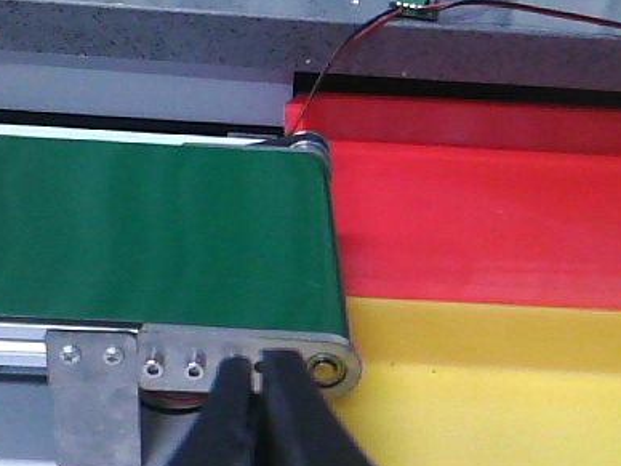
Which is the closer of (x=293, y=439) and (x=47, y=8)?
(x=293, y=439)

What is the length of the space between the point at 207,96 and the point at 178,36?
0.054m

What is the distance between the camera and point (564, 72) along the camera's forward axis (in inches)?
22.05

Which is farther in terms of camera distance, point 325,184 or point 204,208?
point 325,184

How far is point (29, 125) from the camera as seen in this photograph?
0.583 metres

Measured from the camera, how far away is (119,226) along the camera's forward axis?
1.113 ft

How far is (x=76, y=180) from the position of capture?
14.54 inches

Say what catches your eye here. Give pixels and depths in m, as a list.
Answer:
- yellow tray [581,429]: 0.357 m
- red tray [516,221]: 0.508 m

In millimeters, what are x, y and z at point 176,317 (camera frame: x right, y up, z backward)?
(-49, -31, -290)

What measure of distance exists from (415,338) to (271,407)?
29.3 cm

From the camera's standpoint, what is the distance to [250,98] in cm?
57.7

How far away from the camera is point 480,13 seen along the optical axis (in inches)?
22.57

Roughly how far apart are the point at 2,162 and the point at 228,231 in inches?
4.91

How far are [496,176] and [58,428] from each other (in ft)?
1.191

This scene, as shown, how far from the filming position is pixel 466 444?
0.343 m

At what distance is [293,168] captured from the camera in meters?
0.397

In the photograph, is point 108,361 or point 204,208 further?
point 204,208

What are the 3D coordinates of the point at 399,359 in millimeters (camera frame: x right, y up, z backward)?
(42, -60, -383)
